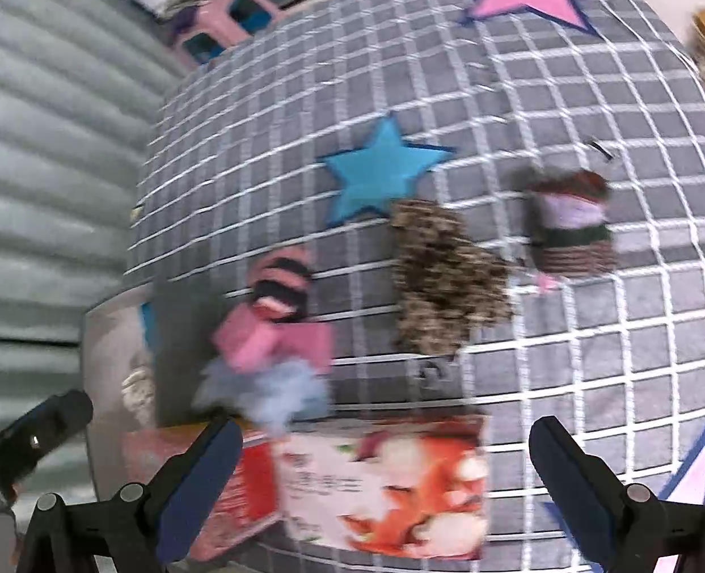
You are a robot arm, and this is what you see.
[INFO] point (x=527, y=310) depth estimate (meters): 0.232
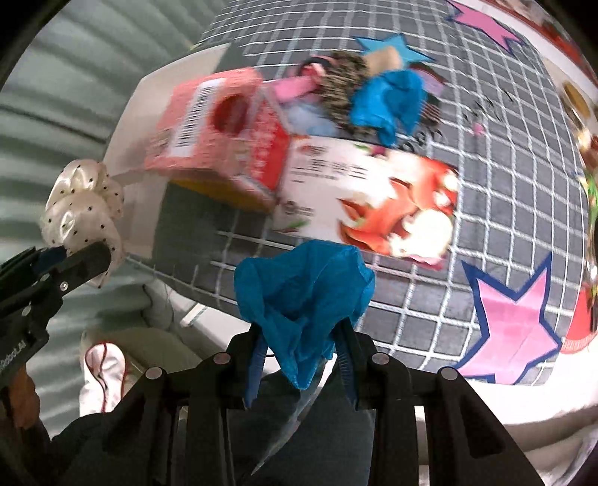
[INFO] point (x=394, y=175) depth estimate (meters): 0.276
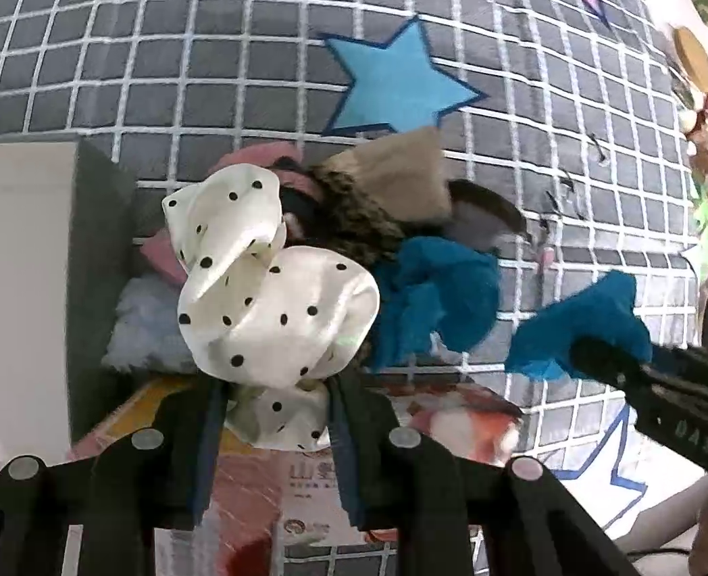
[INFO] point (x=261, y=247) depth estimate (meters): 0.095
